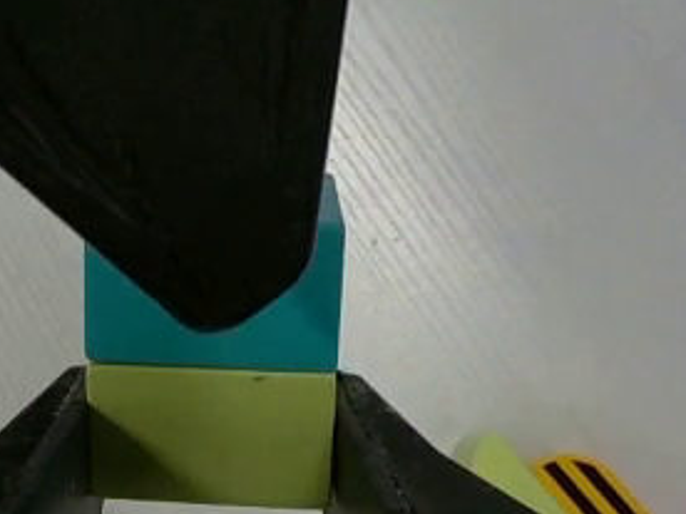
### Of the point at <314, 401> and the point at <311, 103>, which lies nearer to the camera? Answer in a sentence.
Depth-wise, of the point at <314, 401> and the point at <311, 103>, the nearer is the point at <311, 103>.

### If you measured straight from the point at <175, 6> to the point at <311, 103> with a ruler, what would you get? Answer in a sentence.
The Euclidean distance from the point at <175, 6> to the point at <311, 103> measures 14 mm.

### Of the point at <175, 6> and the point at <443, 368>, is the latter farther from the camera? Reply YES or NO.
YES.

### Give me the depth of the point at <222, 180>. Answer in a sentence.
The range from the camera to the point at <222, 180> is 81 mm.

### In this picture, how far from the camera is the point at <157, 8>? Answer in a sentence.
From where the picture was taken, the point at <157, 8> is about 70 mm away.

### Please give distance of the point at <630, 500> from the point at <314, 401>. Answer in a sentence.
The Euclidean distance from the point at <630, 500> to the point at <314, 401> measures 209 mm.

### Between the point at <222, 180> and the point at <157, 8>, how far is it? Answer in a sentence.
The distance of the point at <157, 8> from the point at <222, 180> is about 16 mm.

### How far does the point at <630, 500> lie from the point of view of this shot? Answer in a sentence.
From the lens, the point at <630, 500> is about 305 mm away.

